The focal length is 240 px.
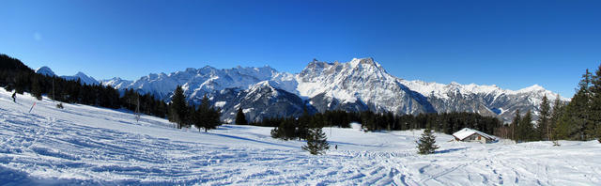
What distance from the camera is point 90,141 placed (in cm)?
1355

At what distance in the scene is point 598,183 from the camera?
11.2m

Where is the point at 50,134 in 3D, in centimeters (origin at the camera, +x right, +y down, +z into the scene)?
(-1384, 231, 1346)

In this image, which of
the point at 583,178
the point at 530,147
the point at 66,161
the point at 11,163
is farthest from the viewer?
the point at 530,147

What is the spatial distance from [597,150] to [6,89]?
116 metres

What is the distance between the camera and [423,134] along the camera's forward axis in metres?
36.9

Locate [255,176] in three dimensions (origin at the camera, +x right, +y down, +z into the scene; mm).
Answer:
(-1916, 3570, 10453)

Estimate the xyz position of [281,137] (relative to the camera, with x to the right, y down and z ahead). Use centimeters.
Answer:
(-469, 1087, 5928)

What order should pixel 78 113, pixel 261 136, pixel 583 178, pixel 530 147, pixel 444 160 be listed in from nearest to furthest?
1. pixel 583 178
2. pixel 444 160
3. pixel 530 147
4. pixel 78 113
5. pixel 261 136

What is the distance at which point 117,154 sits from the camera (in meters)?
11.7

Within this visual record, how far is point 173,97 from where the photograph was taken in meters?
54.3

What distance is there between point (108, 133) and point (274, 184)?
1565 centimetres

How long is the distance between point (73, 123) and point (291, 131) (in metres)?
45.6

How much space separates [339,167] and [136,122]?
38.3 metres

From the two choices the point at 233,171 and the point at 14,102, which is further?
the point at 14,102

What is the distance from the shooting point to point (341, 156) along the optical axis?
82.3 ft

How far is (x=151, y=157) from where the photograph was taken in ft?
40.3

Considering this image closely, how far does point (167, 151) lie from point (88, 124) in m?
13.5

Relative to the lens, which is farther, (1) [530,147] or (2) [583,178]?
(1) [530,147]

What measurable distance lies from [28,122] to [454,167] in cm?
3005

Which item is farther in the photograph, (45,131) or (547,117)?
(547,117)

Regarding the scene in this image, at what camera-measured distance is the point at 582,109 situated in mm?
39281

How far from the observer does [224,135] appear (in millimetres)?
43281
